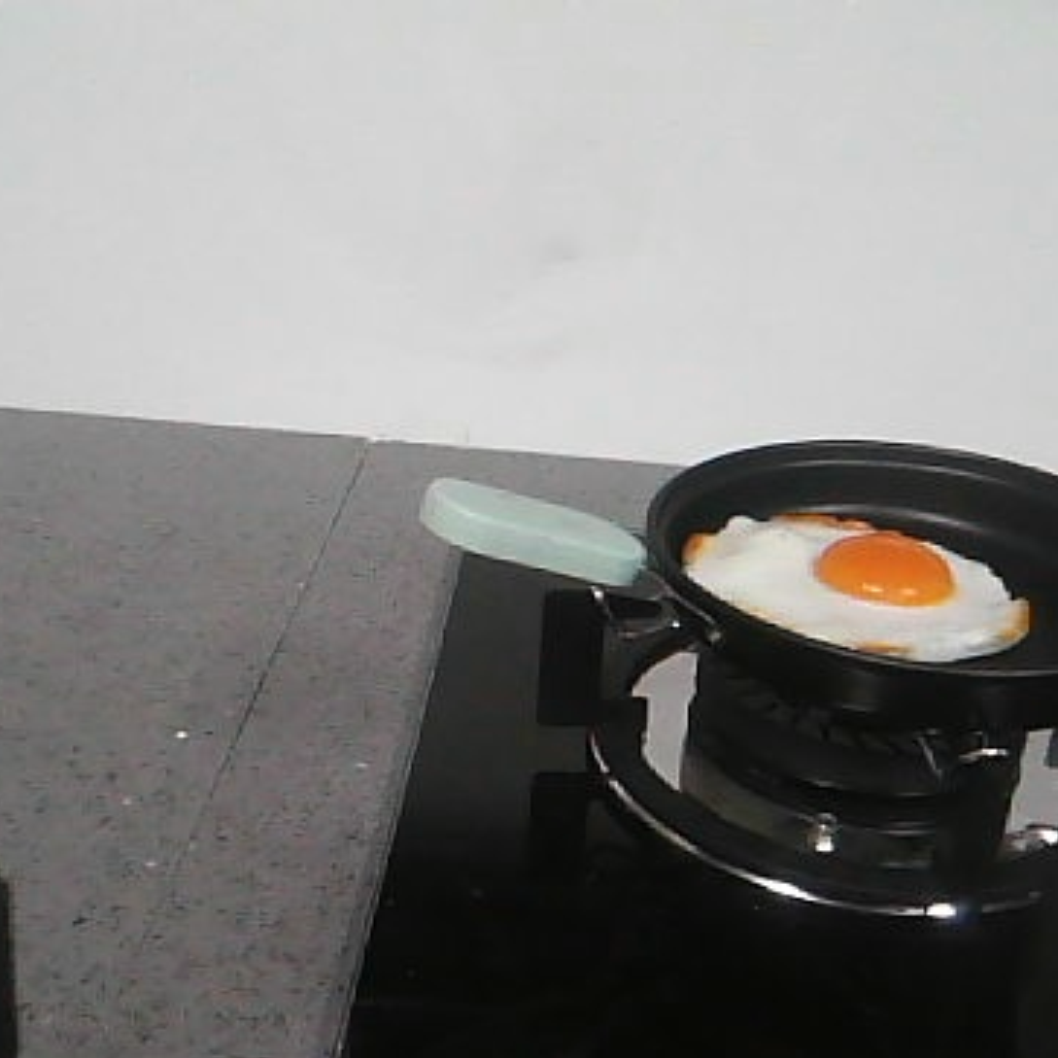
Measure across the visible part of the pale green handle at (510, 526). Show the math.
True span ≈ 6.4 cm
Edges: (425, 504), (644, 562)
Span in pixels = √((644 - 425)² + (562 - 504)²) = 227 px
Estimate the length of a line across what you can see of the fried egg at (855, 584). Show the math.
True span ≈ 10.9 cm
Edges: (688, 545), (1028, 625)
Span in pixels = √((1028 - 688)² + (625 - 545)²) = 349 px
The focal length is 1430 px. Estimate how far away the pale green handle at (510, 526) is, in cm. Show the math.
Depth = focal length × true span / span in pixels = 1430 × 6.4 / 227 = 40.3 cm
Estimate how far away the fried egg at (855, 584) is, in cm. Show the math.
Depth = focal length × true span / span in pixels = 1430 × 10.9 / 349 = 44.7 cm
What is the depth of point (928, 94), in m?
0.64
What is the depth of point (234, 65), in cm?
64.4
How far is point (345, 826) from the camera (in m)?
0.44
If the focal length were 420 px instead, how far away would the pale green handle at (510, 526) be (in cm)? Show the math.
Depth = focal length × true span / span in pixels = 420 × 6.4 / 227 = 11.8 cm
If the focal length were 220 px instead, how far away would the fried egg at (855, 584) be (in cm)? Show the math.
Depth = focal length × true span / span in pixels = 220 × 10.9 / 349 = 6.9 cm
